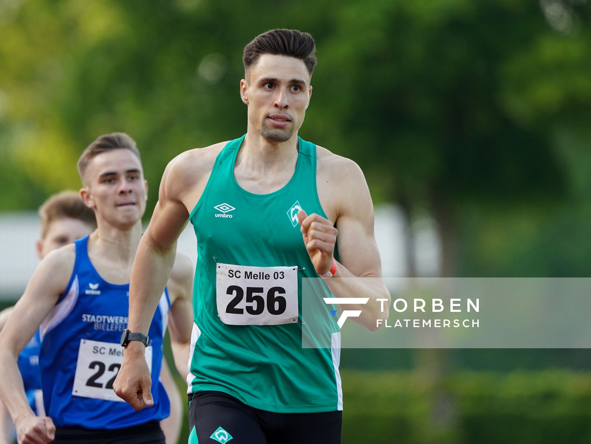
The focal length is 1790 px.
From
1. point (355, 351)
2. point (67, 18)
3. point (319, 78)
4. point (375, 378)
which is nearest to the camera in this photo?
point (319, 78)

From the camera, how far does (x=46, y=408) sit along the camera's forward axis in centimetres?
957

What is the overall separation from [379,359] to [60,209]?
48668 mm

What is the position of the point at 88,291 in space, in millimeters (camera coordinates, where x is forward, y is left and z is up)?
(9395, 1087, -367)

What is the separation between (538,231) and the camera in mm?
72090

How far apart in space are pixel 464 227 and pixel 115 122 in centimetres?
3134

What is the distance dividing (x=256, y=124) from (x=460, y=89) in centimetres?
1898

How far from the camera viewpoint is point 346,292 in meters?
6.67

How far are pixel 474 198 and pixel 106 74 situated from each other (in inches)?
244

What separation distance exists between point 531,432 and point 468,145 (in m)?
4.64

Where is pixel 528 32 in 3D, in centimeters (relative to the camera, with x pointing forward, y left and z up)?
(2525, -330, 268)

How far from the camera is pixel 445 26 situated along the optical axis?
24.9 meters

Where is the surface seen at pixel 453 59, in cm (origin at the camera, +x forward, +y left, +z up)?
(2513, -223, 229)

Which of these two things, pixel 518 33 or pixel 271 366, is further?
pixel 518 33

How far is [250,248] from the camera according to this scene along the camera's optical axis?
23.9ft

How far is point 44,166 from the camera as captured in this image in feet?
134

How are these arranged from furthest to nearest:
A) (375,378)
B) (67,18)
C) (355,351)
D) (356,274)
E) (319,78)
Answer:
(355,351) > (67,18) > (375,378) > (319,78) > (356,274)

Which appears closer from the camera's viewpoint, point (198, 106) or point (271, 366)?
point (271, 366)

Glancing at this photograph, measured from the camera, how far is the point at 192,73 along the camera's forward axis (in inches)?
1084

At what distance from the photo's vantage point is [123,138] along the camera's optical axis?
10.4m

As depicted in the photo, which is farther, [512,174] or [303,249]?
[512,174]

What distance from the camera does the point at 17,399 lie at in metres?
8.81

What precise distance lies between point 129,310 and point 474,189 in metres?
20.4
